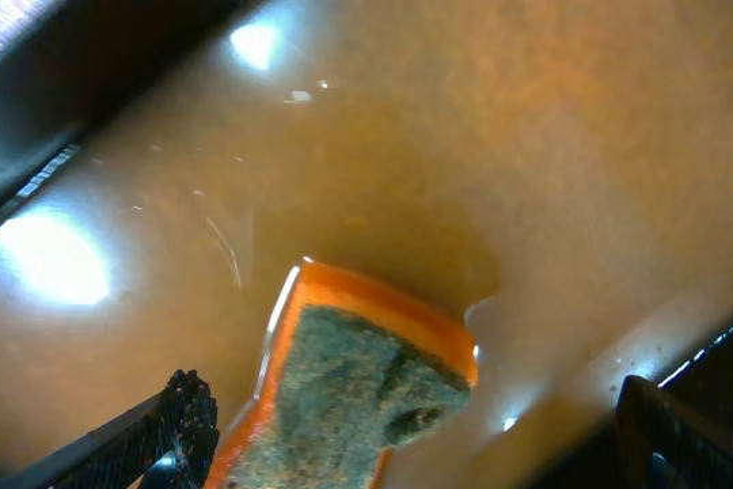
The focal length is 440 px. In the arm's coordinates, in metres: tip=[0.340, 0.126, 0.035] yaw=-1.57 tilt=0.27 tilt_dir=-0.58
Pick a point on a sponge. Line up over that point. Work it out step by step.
Sponge: pixel (369, 379)
Where the gripper would land: (402, 368)
Offset right in the picture ≈ -0.009 m
Offset up in the picture ≈ -0.003 m
Picture right, in the arm's axes = (cos(yaw), sin(yaw)) = (cos(-1.57), sin(-1.57)) = (0.001, -1.000)
Picture up, in the arm's axes = (-sin(yaw), cos(yaw)) = (1.000, 0.001)
Move = offset right · picture right + offset up · picture up = -0.009 · (0.001, -1.000) + (-0.003) · (1.000, 0.001) = (-0.003, 0.009) m
Target = tip + move = (0.340, 0.126) + (-0.003, 0.009) = (0.337, 0.135) m
Distance to move = √((-0.003)² + 0.009²) = 0.009 m
Lined up already (within 0.02 m)? 0.009 < 0.02, so yes
